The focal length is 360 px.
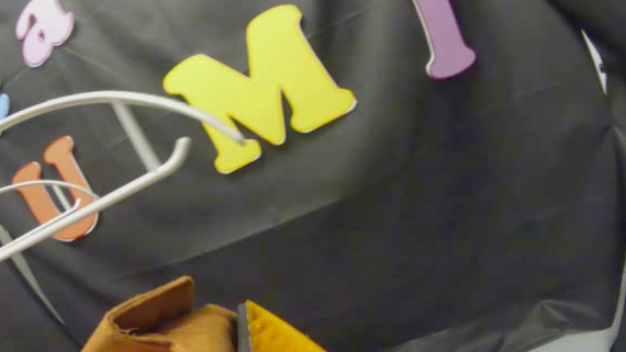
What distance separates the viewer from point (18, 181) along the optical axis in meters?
0.777

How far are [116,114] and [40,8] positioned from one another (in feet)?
1.642

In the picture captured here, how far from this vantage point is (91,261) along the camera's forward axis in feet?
2.692

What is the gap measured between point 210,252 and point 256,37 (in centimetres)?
60.1

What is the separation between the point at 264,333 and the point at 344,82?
69.2cm

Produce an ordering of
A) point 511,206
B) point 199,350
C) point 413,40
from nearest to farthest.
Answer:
1. point 199,350
2. point 413,40
3. point 511,206

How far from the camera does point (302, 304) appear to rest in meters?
0.926

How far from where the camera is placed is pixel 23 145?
75.8cm

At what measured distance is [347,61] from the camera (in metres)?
0.720

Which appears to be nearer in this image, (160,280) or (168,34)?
(168,34)

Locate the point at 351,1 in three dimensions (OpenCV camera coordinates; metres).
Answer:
(0.108, -0.430, 0.687)

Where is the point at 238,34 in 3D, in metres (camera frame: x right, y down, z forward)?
(-0.153, -0.362, 0.717)

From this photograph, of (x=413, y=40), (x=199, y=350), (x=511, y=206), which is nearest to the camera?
(x=199, y=350)

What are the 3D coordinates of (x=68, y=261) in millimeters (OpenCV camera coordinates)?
(-702, 300, 820)

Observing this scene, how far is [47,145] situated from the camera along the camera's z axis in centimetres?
76.1

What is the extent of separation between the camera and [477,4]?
2.216 ft

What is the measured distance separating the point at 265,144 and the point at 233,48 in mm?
257

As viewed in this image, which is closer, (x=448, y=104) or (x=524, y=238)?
(x=448, y=104)

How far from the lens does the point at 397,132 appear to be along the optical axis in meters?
0.762

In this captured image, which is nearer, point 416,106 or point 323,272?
point 416,106

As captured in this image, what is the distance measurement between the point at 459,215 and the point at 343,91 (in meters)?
0.463

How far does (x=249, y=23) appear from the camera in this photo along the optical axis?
71.1 cm

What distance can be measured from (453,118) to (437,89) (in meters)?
0.085
